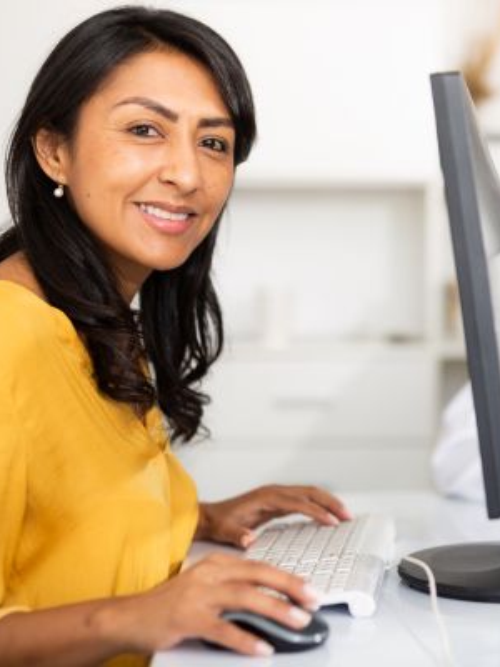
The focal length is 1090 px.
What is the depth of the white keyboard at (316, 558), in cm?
112.8
